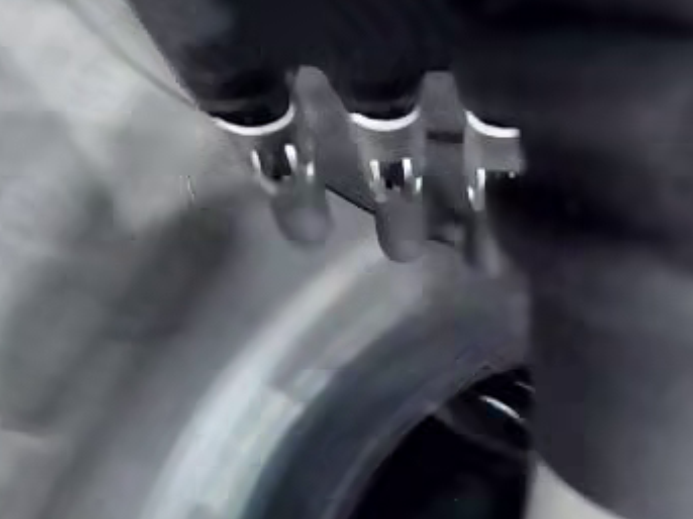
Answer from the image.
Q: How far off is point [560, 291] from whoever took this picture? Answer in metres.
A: It's about 0.081 metres away.
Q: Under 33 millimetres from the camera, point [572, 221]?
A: nope
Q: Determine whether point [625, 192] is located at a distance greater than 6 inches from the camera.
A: nope
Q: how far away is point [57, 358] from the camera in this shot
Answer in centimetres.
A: 57.0 centimetres or so.
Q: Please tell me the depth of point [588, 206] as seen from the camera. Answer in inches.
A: 3.0 inches or so.
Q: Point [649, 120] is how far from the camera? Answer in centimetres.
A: It's 7.0 centimetres away.
